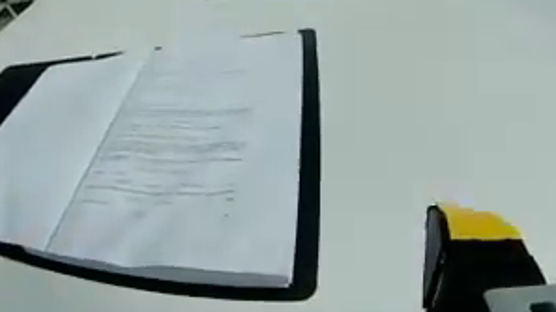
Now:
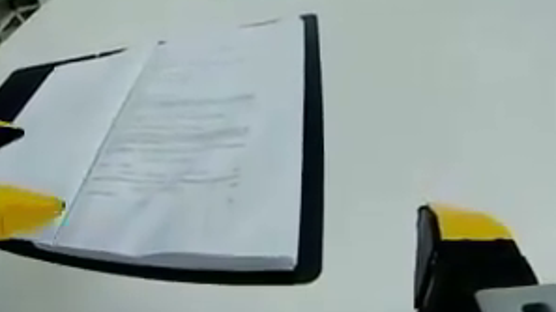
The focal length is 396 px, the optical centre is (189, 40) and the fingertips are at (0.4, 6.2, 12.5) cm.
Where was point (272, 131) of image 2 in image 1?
[269, 146]
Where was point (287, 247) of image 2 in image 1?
[282, 264]
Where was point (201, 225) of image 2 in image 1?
[196, 238]
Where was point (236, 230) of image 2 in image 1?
[232, 245]
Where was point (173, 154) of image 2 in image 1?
[168, 165]
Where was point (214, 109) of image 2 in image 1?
[211, 121]
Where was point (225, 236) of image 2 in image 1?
[220, 251]
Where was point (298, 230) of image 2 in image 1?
[294, 248]
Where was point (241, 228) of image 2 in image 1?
[237, 244]
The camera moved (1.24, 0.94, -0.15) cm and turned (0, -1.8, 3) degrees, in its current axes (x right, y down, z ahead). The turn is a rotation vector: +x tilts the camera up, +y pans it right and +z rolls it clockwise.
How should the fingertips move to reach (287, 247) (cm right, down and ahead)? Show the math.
Same point in image 1: (282, 264)
Lens distortion: too large to triangulate
Estimated depth ≈ 21.0 cm
Right of the camera ≈ 5.9 cm
Down from the camera ≈ 12.5 cm
From the fingertips = (right, down, depth) - fingertips = (5.9, 12.5, 21.0) - (0.4, 6.2, 12.5) = (5.5, 6.3, 8.5) cm
Is that point where the fingertips would close? no
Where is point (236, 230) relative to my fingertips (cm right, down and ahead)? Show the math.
Same point in image 1: (232, 245)
Lens distortion: too large to triangulate
Estimated depth ≈ 23.3 cm
Right of the camera ≈ 3.0 cm
Down from the camera ≈ 12.3 cm
From the fingertips = (right, down, depth) - fingertips = (3.0, 12.3, 23.3) - (0.4, 6.2, 12.5) = (2.6, 6.1, 10.8) cm
Is that point where the fingertips would close? no
